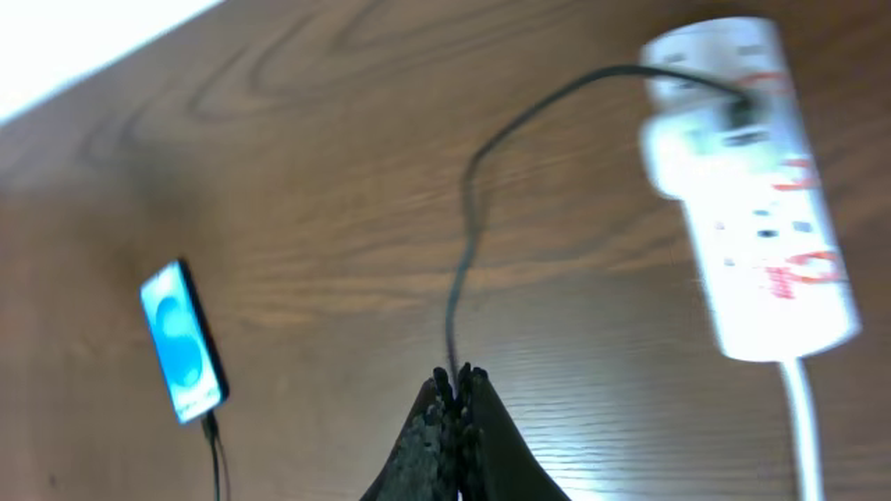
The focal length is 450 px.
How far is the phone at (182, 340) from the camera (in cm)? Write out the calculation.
Real size ≈ 15.8 cm
Edge pixels: (160, 271), (205, 412)
Apparent size = √((205 - 160)² + (412 - 271)²) = 148 px
Distance = focal length · real size / apparent size = 450 · 15.8 / 148 = 48.0 cm
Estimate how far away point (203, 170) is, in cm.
48.0
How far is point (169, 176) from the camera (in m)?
0.502
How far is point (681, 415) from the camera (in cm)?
29.6
